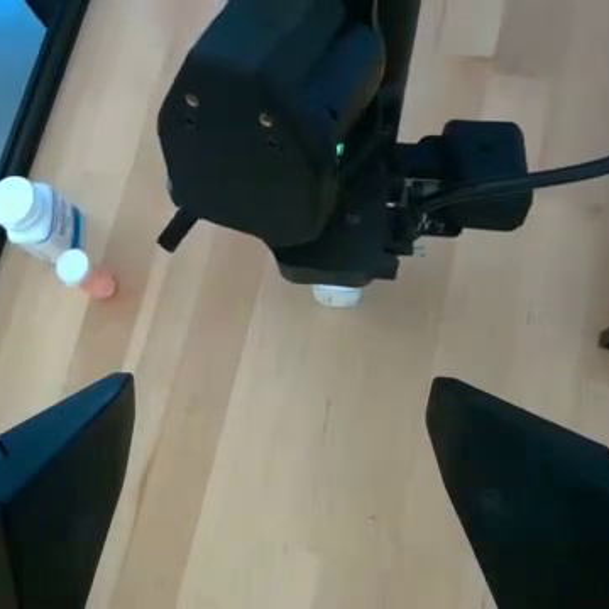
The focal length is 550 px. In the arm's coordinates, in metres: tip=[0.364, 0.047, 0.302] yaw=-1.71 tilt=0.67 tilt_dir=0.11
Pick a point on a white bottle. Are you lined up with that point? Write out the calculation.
White bottle: at (43, 222)
Spot straight below the gripper: (332, 458)
Offset right in the picture ≈ -0.208 m
Offset up in the picture ≈ 0.175 m
Picture right, in the arm's axes = (cos(yaw), sin(yaw)) = (cos(-1.71), sin(-1.71)) = (-0.139, -0.990)
Picture up, in the arm's axes = (-sin(yaw), cos(yaw)) = (0.990, -0.139)
Move = offset right × picture right + offset up × picture up = -0.208 × (-0.139, -0.990) + 0.175 × (0.990, -0.139) = (0.202, 0.182) m
Target = tip + move = (0.364, 0.047) + (0.202, 0.182) = (0.566, 0.229) m
Length of the move = √(0.202² + 0.182²) = 0.272 m
Lined up (within 0.02 m)? 0.272 ≥ 0.02, so no
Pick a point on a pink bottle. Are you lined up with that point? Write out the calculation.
Pink bottle: at (80, 273)
Spot straight below the gripper: (332, 458)
Offset right in the picture ≈ -0.175 m
Offset up in the picture ≈ 0.132 m
Picture right, in the arm's axes = (cos(yaw), sin(yaw)) = (cos(-1.71), sin(-1.71)) = (-0.139, -0.990)
Picture up, in the arm's axes = (-sin(yaw), cos(yaw)) = (0.990, -0.139)
Move = offset right × picture right + offset up × picture up = -0.175 × (-0.139, -0.990) + 0.132 × (0.990, -0.139) = (0.155, 0.155) m
Target = tip + move = (0.364, 0.047) + (0.155, 0.155) = (0.519, 0.202) m
Length of the move = √(0.155² + 0.155²) = 0.219 m
Lined up (within 0.02 m)? 0.219 ≥ 0.02, so no
